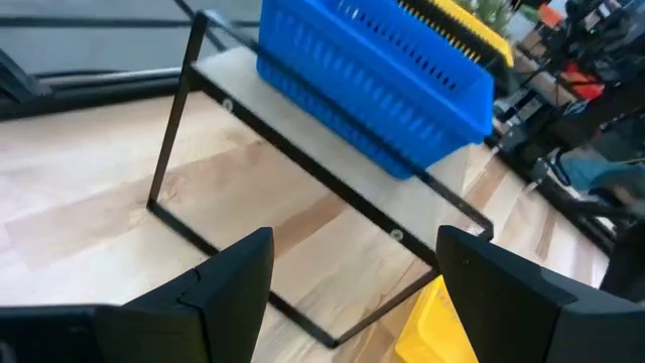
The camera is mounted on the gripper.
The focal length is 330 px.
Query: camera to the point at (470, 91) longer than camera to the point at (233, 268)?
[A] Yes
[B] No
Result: [A]
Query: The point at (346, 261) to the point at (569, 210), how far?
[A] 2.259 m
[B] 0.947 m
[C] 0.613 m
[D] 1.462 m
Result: [C]
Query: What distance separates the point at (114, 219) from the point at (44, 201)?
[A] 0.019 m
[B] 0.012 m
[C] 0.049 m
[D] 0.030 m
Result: [C]
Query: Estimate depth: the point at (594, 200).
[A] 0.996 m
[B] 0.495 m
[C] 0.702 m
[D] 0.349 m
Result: [C]
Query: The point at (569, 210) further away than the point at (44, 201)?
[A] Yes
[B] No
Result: [A]
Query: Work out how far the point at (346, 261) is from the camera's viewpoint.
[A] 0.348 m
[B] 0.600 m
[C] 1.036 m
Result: [A]
